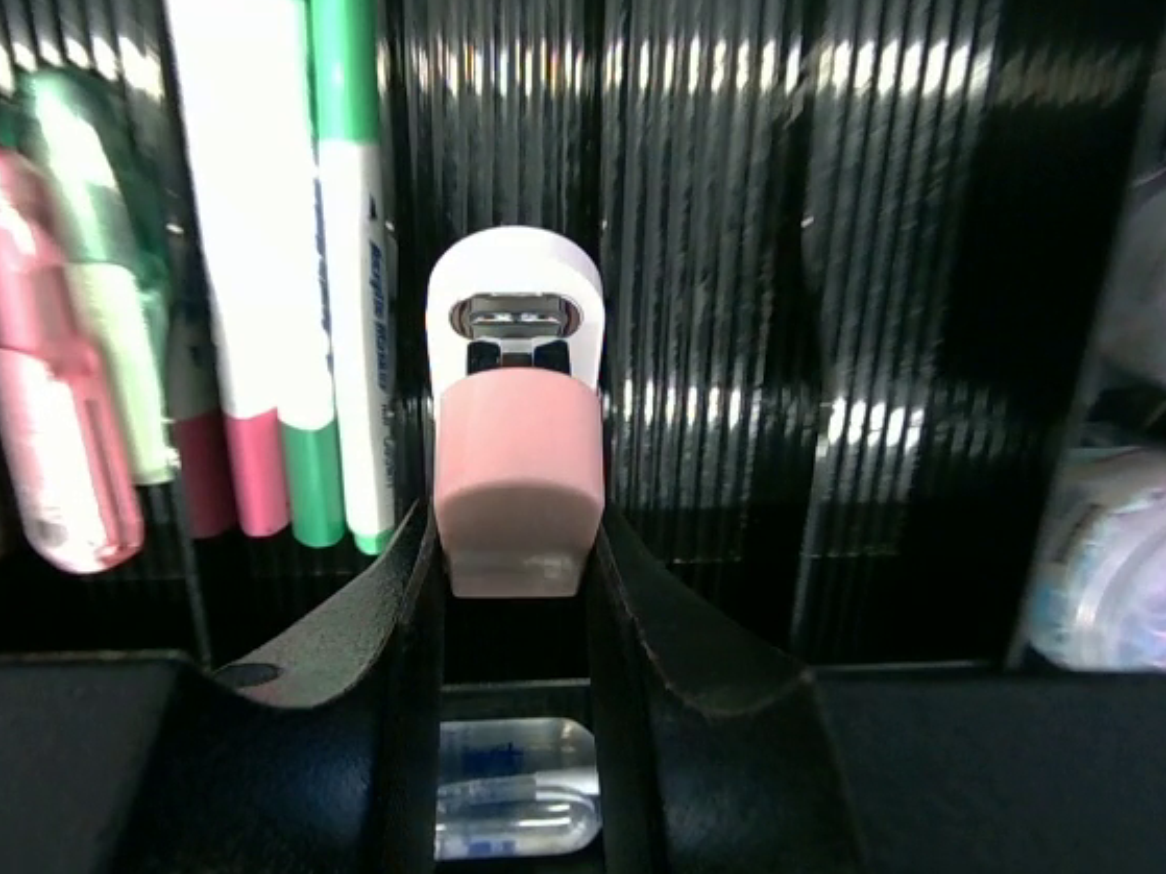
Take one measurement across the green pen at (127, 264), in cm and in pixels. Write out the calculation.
True size ≈ 1.9 cm
Endpoints: (70, 287), (166, 250)
Size in the image = √((166 − 70)² + (287 − 250)²) = 103 px
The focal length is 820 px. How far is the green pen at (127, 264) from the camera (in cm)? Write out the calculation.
Depth = focal length × true size / size in the image = 820 × 1.9 / 103 = 15.1 cm
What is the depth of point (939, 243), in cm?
18.1
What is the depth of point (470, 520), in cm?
11.0
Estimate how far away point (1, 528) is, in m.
0.17
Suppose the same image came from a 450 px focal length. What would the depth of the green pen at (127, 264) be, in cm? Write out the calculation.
Depth = focal length × true size / size in the image = 450 × 1.9 / 103 = 8.3 cm
